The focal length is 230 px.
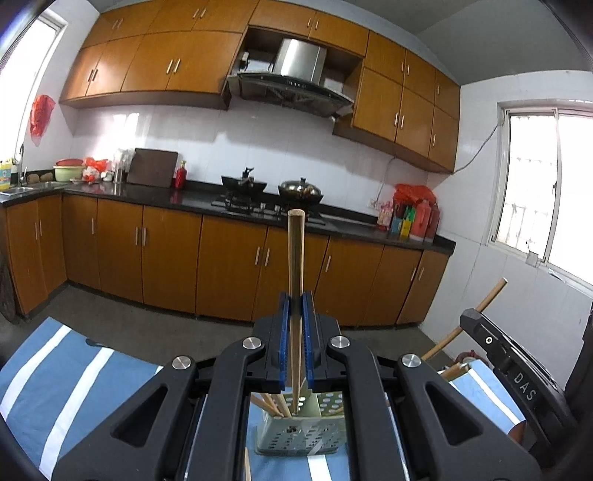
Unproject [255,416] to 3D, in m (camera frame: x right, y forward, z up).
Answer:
(-0.066, 0.290, -0.291)

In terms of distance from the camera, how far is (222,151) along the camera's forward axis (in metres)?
1.639

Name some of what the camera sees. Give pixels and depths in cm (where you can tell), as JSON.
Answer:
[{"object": "holder", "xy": [297, 437], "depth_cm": 20.7}, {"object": "cloth", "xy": [272, 467]}, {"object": "chopstick", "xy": [295, 252]}]

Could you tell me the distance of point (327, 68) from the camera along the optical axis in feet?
5.205

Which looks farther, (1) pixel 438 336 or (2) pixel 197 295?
(1) pixel 438 336

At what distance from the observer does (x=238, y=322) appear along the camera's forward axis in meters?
1.480

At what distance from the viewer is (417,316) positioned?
5.838 ft

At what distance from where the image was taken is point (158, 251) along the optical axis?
47.07 inches

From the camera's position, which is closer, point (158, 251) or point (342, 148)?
point (158, 251)

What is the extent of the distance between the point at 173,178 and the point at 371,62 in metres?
1.807

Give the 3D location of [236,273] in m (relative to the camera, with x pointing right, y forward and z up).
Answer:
(-0.355, 1.339, -0.201)

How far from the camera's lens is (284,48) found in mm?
1225

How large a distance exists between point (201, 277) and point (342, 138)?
155.6 cm

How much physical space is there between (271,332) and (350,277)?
4.875 ft

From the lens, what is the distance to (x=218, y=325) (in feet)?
4.610

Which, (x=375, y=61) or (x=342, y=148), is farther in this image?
(x=342, y=148)

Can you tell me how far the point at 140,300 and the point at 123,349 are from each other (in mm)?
428

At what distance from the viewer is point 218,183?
66.79 inches
